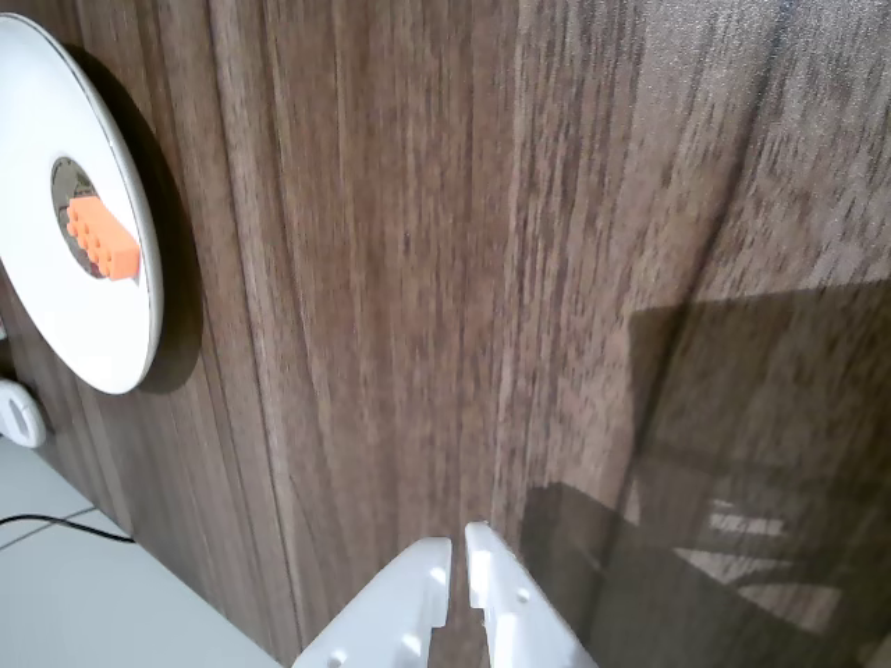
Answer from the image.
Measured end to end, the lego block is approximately 42 millimetres.
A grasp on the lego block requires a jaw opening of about 19 millimetres.
